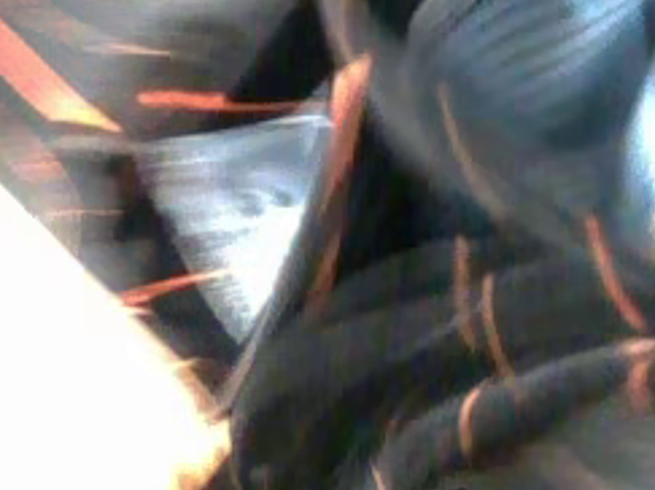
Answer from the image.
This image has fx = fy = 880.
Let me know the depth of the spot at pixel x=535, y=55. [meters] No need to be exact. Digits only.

0.11

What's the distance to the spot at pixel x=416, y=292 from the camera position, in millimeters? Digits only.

125

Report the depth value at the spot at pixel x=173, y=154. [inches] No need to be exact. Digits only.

5

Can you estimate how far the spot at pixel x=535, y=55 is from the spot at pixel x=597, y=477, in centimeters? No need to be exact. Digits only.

6

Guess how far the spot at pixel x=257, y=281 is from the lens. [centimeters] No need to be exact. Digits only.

14

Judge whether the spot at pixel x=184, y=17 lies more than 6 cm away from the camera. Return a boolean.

True

